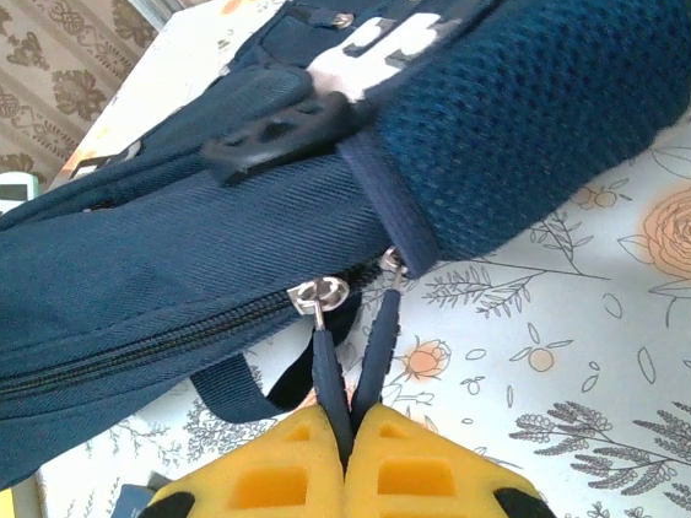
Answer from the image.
- distance from camera to the bag @ (185, 265): 12.0 cm
- the spot at (664, 188) vs the spot at (247, 463) farther: the spot at (664, 188)
- shallower of the spot at (560, 367) and the spot at (102, 46): the spot at (560, 367)
- closer: the spot at (405, 341) or the spot at (448, 141): the spot at (448, 141)
- the spot at (63, 470) depth value: 29.8 cm
- estimated 3D distance, the bag @ (185, 265) to the spot at (405, 341): 12.8 cm
- estimated 3D distance, the spot at (247, 463) to the spot at (664, 188): 20.1 cm
